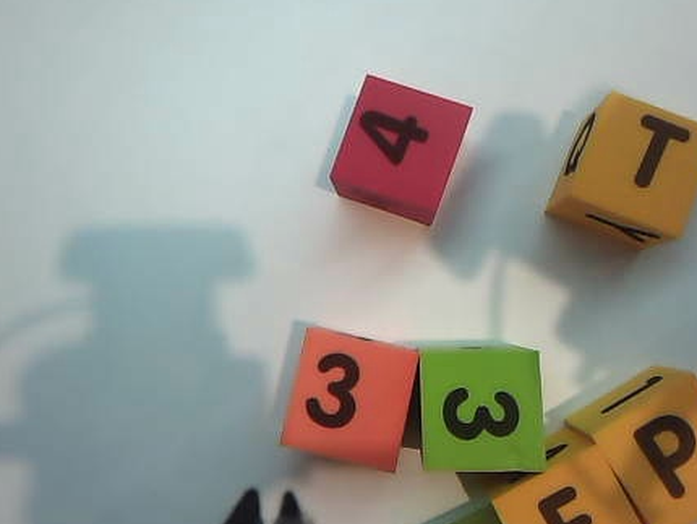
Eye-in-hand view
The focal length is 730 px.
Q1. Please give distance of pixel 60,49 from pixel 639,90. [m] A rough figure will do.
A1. roughly 0.30 meters

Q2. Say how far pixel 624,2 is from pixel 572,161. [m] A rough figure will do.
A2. roughly 0.10 meters

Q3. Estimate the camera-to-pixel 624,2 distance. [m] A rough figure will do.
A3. roughly 0.38 meters

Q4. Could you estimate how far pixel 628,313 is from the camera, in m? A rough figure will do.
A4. roughly 0.36 meters

